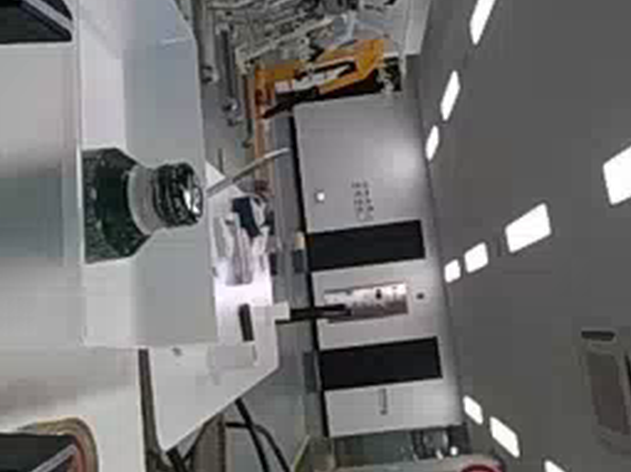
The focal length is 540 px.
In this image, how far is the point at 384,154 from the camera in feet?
28.38

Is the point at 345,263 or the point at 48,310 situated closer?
the point at 48,310

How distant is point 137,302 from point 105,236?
210 millimetres

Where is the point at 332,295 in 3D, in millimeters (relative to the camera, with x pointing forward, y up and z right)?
(8184, -903, 269)

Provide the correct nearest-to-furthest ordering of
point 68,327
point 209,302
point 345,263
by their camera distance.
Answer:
point 68,327
point 209,302
point 345,263

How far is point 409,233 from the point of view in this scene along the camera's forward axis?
8.42m

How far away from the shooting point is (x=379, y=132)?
868.6 cm

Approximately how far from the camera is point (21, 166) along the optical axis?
297 mm

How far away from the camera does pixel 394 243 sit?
8359mm

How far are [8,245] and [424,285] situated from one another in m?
8.43

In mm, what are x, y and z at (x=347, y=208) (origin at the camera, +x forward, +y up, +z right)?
(8332, 422, 503)

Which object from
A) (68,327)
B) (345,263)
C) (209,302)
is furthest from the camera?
(345,263)

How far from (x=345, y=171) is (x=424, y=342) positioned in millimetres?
2966

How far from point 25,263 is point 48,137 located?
0.227 feet

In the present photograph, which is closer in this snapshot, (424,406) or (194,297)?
(194,297)

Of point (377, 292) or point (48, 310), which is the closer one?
point (48, 310)

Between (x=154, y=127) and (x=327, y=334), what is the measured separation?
7732 mm

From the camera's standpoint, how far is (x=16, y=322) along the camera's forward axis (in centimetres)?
28.9

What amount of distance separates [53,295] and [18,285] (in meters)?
0.02

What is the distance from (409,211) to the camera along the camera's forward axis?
851.4cm

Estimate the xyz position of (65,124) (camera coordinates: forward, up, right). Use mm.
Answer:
(292, 60, -134)

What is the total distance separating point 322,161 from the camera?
8446 mm

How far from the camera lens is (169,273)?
0.54m
